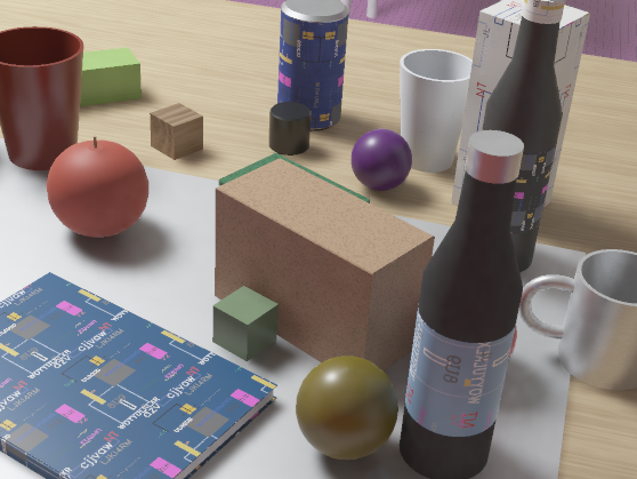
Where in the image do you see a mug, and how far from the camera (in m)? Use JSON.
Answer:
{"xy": [605, 325], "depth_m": 0.743}

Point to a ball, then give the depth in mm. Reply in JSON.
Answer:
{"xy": [346, 407], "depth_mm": 656}

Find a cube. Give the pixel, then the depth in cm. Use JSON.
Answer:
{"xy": [244, 322], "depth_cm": 75.7}

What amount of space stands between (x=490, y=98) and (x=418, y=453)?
0.299m

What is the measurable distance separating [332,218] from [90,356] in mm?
196

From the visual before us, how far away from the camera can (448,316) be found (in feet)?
2.023

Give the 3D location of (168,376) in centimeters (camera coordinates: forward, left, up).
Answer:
(73.6, 10.4, -9.5)

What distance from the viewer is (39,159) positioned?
0.977m

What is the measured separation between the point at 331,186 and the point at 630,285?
23.7 centimetres

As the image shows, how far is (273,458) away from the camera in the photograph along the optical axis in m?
0.693

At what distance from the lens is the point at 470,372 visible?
2.078 ft

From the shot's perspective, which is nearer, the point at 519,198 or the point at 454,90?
the point at 519,198

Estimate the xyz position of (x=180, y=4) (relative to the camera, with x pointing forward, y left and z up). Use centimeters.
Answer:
(135.3, 17.3, 29.5)

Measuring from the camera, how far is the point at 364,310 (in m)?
0.721

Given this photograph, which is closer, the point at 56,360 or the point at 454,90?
the point at 56,360

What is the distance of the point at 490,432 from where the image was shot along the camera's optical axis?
2.221 feet

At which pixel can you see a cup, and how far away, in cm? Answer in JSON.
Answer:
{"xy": [35, 92], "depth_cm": 93.2}

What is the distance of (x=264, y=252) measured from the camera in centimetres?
77.3

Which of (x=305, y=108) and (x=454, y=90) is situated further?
(x=305, y=108)

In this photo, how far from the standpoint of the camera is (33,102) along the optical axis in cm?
93.7

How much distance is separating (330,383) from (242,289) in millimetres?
151
